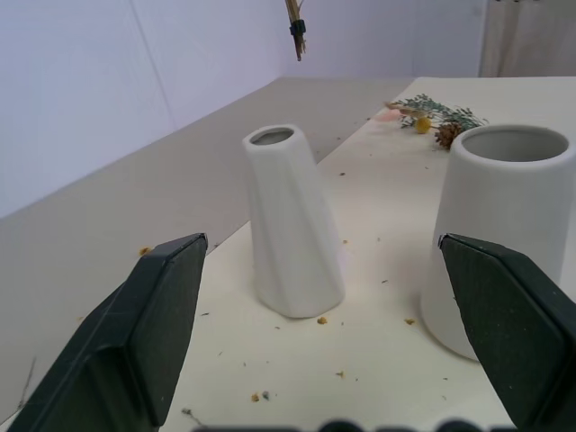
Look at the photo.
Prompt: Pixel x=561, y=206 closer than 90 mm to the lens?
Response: no

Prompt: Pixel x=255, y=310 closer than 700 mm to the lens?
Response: yes

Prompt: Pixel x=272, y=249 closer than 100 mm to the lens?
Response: no

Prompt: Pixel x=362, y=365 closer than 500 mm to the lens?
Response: yes

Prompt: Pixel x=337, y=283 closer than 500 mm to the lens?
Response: yes

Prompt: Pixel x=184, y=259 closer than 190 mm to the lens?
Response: yes

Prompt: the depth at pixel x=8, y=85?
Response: 507 mm

